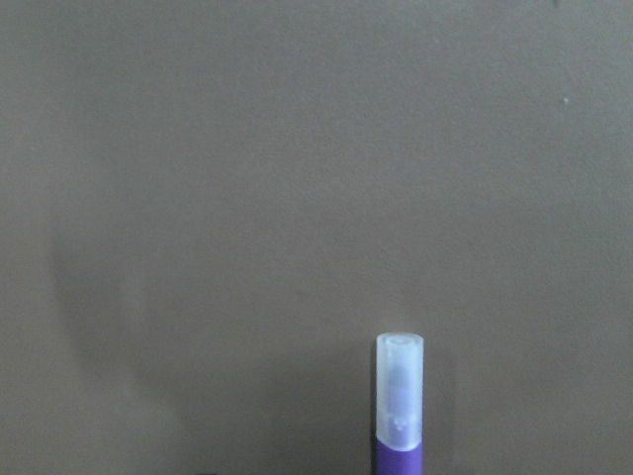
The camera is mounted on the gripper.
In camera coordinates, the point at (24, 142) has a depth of 6 in.
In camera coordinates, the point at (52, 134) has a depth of 6 in.
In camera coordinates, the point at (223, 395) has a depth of 7 in.
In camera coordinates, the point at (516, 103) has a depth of 6 in.
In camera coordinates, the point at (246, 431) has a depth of 7 in.
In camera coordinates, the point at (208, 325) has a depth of 6 in.
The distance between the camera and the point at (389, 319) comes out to 6 in.
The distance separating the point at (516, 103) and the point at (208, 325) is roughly 5 in.
